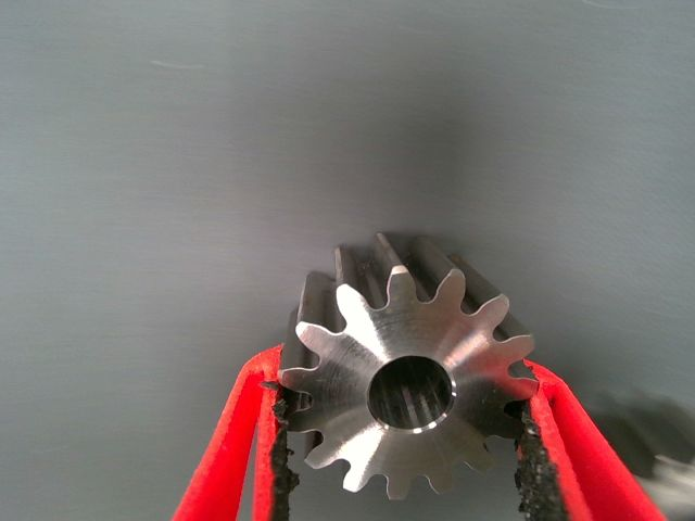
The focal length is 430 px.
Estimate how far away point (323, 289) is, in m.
0.09
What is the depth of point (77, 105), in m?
0.10
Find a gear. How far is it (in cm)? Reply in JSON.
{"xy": [411, 385], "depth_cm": 8.5}
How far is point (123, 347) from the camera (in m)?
0.12
